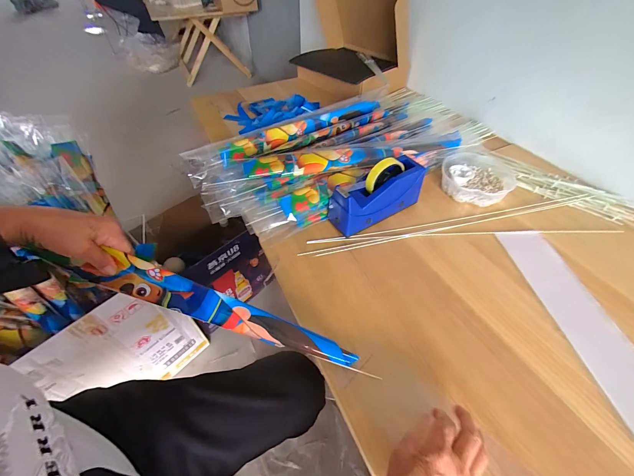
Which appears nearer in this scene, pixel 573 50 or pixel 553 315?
pixel 553 315

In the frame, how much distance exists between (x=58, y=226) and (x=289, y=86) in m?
1.055

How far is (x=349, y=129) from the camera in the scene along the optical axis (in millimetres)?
780

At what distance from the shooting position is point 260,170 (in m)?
0.578

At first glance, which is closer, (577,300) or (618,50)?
(577,300)

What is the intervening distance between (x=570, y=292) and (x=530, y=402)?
0.762ft

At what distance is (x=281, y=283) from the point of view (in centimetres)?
51.5

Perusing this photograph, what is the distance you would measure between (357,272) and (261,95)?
1.045 metres

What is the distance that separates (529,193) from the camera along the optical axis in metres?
0.655

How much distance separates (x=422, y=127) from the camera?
2.470 feet

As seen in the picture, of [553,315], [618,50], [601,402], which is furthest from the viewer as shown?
[618,50]

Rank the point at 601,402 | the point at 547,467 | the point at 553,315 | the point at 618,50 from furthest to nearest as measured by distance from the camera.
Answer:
the point at 618,50 → the point at 553,315 → the point at 601,402 → the point at 547,467

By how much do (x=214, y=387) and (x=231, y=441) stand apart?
71 millimetres

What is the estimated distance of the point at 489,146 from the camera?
79.1 cm

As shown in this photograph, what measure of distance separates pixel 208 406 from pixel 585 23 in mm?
2023

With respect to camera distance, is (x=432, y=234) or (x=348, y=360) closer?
(x=348, y=360)

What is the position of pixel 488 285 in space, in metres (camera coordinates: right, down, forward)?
(0.305, 0.083, 0.497)

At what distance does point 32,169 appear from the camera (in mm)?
634

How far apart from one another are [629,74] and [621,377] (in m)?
1.828

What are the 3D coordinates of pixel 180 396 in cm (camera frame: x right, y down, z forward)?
(-18.1, 21.1, 37.3)

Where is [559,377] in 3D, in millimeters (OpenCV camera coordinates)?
(344, 198, 397)

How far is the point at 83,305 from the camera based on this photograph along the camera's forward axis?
612 mm

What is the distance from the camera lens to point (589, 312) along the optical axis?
468 millimetres
